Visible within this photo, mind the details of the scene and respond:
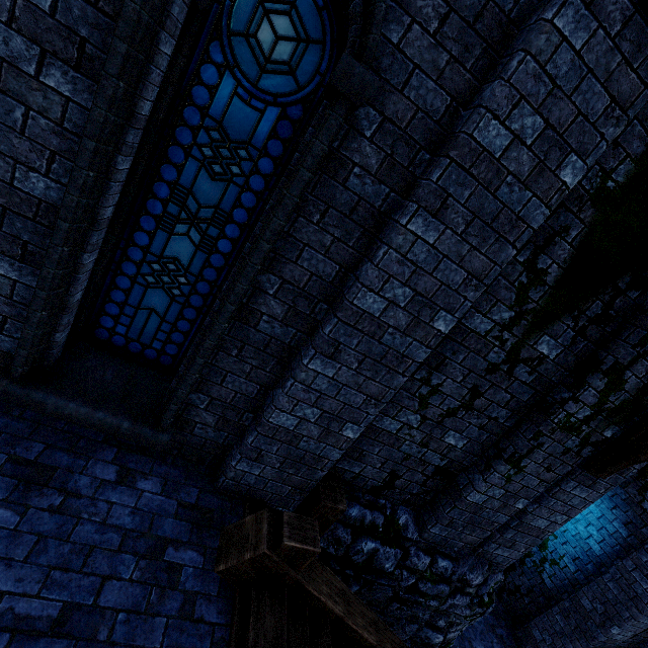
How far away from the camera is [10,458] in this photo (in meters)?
2.82

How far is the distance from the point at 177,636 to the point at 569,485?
4784 mm

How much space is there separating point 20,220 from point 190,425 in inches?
92.4

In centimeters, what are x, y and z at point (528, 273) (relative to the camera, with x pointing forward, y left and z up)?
(317, -199, 49)

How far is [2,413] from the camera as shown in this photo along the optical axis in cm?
306

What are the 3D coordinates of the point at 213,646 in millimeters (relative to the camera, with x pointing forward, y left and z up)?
(2566, 878, -2554)

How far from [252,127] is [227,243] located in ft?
3.38

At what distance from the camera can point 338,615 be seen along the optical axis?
334 cm

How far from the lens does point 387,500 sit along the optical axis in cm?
451

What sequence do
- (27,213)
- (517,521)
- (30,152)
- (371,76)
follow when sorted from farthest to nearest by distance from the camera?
(517,521)
(27,213)
(30,152)
(371,76)

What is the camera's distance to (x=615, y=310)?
3479 millimetres

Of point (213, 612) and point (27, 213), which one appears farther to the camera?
point (213, 612)

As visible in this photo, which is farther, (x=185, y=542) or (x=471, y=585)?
(x=471, y=585)

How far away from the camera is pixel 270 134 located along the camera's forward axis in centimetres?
279

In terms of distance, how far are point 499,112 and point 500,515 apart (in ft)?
15.9

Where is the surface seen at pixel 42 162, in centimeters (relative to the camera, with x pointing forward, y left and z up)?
(233, 203, 116)

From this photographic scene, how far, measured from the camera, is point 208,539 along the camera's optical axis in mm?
3186

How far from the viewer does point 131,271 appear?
317 cm

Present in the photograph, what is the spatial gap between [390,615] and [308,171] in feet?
19.3

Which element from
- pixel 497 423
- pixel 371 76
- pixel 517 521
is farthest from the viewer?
pixel 517 521

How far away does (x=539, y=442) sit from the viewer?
12.7 ft

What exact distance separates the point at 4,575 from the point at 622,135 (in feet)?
18.9

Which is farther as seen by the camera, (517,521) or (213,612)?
(517,521)
